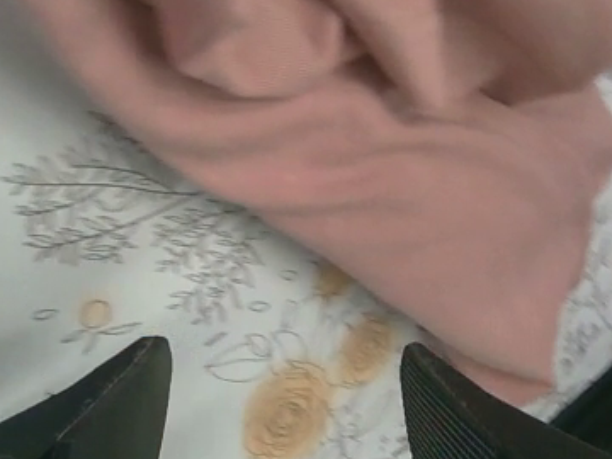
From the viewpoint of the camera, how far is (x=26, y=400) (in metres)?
0.175

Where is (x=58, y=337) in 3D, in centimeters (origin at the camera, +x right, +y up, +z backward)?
(-6.8, -3.0, -17.8)

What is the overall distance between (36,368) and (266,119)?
0.091 meters

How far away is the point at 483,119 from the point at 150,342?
5.38 inches

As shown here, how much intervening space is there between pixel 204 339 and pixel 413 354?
0.093 m

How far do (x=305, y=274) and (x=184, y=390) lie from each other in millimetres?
57

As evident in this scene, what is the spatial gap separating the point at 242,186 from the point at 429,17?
0.065 meters

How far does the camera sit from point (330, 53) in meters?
0.169

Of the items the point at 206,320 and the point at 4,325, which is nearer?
the point at 4,325

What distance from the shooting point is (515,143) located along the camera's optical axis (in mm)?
233

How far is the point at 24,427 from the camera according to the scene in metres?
0.090

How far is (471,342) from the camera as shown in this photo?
240 millimetres

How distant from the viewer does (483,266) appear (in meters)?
0.237

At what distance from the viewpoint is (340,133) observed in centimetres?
18.8

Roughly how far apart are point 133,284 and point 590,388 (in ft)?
1.033

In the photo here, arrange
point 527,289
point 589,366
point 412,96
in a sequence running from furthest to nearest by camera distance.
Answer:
point 589,366 > point 527,289 > point 412,96

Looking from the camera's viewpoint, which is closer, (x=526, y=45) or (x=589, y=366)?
(x=526, y=45)

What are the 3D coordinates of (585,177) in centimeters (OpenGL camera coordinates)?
(11.0, 2.0, -26.7)

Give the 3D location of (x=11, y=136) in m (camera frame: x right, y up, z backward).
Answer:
(-0.072, 0.023, -0.162)

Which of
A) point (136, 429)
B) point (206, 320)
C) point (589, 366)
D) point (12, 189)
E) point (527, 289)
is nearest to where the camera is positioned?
point (136, 429)

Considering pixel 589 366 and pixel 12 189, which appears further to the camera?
pixel 589 366

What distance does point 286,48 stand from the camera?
0.520ft

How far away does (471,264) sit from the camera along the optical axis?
0.763ft
